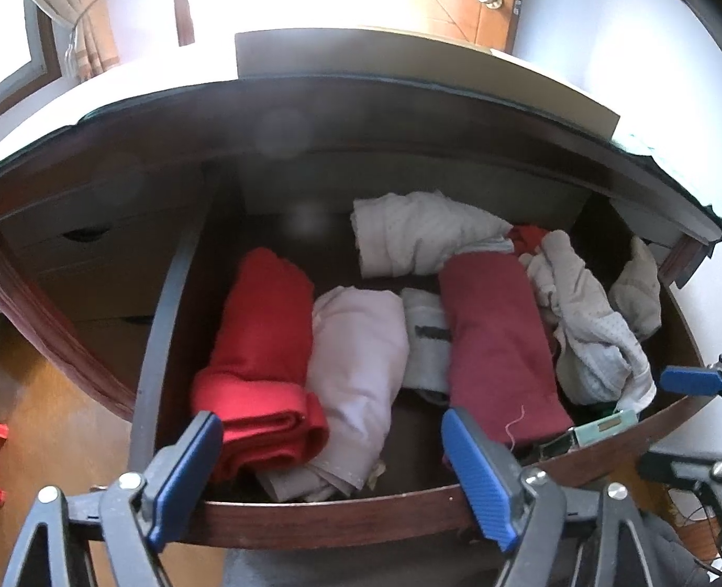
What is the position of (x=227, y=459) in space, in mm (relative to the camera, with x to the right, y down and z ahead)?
(-54, 67, 109)

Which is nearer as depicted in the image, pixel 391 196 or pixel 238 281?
pixel 238 281

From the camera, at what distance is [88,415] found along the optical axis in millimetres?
725

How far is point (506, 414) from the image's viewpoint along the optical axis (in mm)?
139

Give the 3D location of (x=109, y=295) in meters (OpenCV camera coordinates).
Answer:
(-0.308, -0.007, 0.308)

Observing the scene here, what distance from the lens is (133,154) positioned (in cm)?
15.9

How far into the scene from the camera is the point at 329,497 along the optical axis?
0.451 ft

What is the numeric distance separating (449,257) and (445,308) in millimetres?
49

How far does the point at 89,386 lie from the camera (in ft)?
1.453

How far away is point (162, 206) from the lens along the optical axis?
23.2 centimetres

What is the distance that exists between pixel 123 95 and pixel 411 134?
185 millimetres

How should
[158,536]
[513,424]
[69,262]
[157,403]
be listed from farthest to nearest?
[69,262], [513,424], [157,403], [158,536]

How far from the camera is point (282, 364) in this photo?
15.1 cm

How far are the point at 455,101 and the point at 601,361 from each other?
0.191 metres

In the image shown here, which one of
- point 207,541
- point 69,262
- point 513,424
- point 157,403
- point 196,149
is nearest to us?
point 207,541

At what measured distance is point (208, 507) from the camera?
7.2cm

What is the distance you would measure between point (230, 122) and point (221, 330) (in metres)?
0.126

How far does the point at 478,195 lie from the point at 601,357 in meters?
0.186

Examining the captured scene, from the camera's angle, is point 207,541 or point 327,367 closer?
point 207,541

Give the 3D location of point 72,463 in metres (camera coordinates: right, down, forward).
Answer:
(-0.934, 0.527, 0.608)

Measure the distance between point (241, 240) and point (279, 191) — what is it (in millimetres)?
54

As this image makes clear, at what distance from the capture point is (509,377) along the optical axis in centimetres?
15.2

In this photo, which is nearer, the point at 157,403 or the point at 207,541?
the point at 207,541
